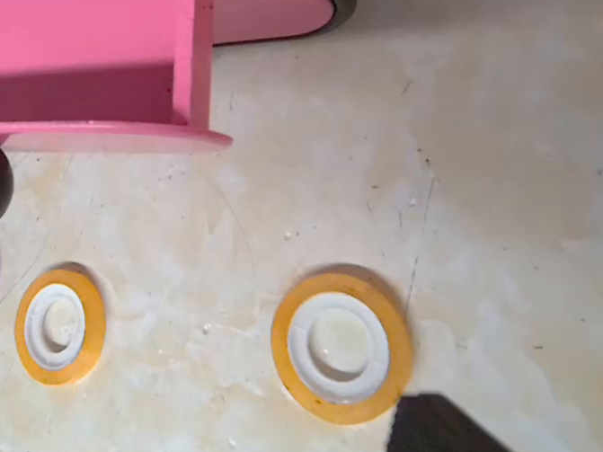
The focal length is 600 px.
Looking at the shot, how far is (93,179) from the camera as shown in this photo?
1.091ft

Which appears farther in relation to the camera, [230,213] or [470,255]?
[230,213]

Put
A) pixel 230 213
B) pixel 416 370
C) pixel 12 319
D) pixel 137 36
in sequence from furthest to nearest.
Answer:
pixel 12 319, pixel 230 213, pixel 416 370, pixel 137 36

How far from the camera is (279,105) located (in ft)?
1.017

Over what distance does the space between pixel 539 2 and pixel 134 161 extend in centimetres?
19.9

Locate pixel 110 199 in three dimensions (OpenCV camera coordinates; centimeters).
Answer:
(-10.4, -1.2, 32.7)

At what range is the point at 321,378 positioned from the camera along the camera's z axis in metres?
0.288

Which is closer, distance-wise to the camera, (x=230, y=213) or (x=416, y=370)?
(x=416, y=370)

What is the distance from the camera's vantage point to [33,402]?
322mm

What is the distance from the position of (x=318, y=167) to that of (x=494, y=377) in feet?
0.328

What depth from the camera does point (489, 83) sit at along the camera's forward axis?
0.944 feet

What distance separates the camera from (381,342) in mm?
284

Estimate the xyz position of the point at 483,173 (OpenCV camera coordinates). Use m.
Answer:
(0.069, -0.023, 0.284)

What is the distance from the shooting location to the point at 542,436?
10.59 inches

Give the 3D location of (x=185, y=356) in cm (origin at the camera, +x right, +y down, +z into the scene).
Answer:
(-5.7, 5.8, 30.5)

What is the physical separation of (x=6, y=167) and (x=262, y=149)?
149 millimetres

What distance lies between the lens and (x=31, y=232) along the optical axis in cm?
33.9

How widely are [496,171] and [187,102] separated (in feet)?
0.553

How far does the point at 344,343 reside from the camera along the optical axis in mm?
288

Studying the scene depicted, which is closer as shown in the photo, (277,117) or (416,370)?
(416,370)

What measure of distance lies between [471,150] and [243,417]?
145mm

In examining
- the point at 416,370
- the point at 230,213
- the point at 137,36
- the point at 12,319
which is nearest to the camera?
the point at 137,36

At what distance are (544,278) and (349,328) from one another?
7.4 centimetres
